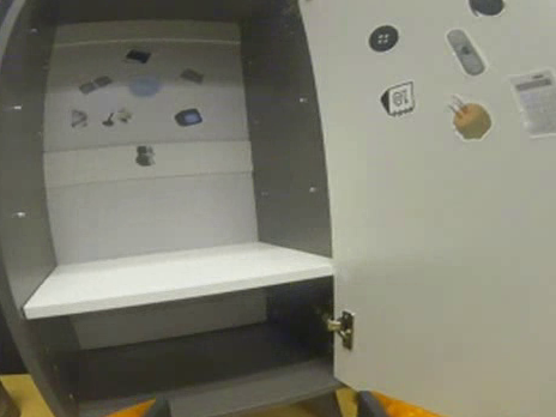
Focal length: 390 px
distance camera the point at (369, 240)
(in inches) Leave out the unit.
17.6

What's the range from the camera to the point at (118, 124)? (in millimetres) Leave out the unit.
653

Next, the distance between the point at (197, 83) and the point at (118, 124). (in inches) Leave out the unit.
7.0

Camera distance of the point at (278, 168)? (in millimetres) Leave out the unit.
656

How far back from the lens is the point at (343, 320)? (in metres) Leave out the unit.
0.507

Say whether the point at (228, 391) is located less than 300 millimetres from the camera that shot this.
Nope.

